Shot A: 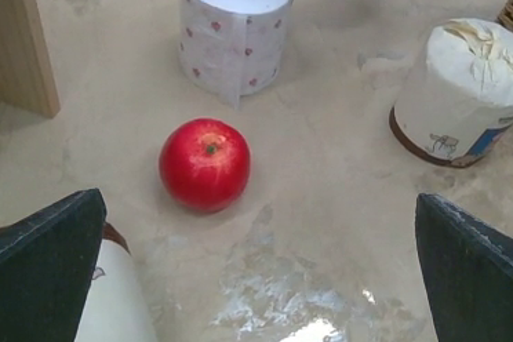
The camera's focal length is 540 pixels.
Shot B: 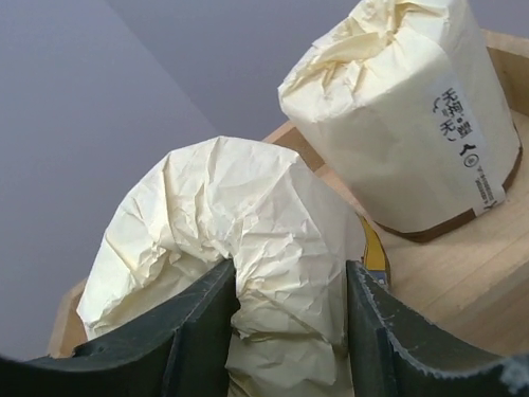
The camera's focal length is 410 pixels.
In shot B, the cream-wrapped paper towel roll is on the right.
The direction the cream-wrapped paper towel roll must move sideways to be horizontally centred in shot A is left.
